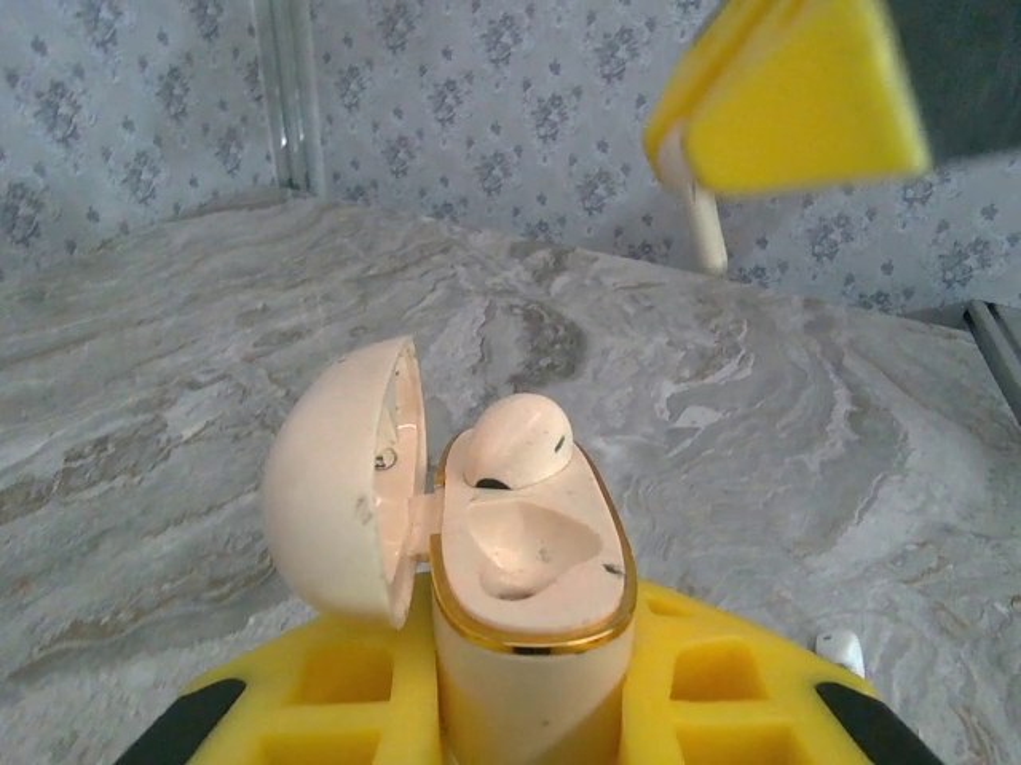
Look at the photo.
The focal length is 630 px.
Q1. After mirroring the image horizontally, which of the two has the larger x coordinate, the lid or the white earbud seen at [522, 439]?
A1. The lid.

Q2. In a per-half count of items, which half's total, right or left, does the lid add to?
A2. Left.

